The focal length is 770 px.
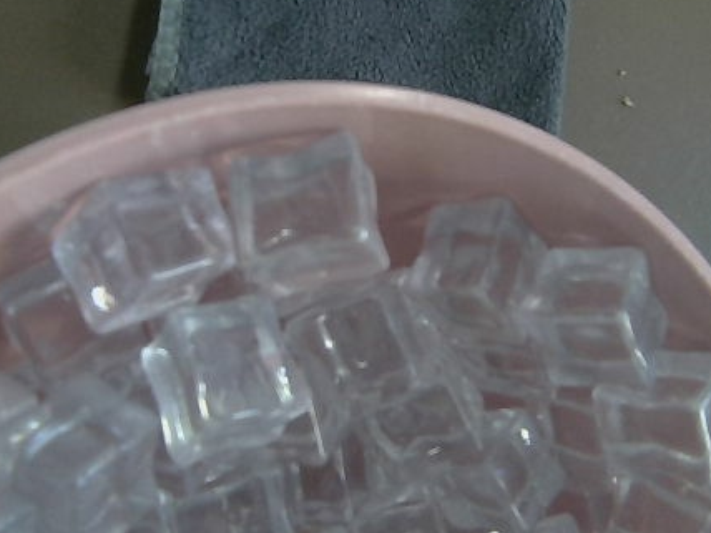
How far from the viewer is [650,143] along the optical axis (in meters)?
0.270

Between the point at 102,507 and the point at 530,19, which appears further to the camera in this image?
the point at 530,19

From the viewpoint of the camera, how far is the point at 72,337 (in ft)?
0.447

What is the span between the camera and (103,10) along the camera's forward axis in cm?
20.3

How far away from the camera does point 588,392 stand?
160 mm

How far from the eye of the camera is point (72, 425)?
136mm

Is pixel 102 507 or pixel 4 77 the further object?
pixel 4 77

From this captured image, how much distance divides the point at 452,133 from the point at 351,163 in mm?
19

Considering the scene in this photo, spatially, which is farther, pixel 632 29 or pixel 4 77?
pixel 632 29

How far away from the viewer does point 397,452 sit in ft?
0.527

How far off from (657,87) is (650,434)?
0.520 feet

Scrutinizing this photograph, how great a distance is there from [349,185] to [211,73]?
0.270 feet

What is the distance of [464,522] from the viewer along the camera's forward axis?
0.539 ft

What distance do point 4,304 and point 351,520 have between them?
79 mm

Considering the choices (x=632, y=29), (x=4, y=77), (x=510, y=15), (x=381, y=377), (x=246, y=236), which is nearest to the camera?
(x=246, y=236)

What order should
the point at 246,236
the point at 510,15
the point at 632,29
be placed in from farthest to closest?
the point at 632,29, the point at 510,15, the point at 246,236

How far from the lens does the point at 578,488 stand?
168 millimetres

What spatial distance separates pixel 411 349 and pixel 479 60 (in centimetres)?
11.2

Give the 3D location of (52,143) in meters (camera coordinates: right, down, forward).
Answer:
(-0.043, -0.018, 0.112)

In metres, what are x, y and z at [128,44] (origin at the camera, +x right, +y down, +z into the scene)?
(-0.060, -0.059, 0.205)

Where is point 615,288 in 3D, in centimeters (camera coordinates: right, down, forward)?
(5.1, 0.4, 15.0)

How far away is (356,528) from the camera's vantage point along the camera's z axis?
6.36 inches

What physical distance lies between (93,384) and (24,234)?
3.1 cm
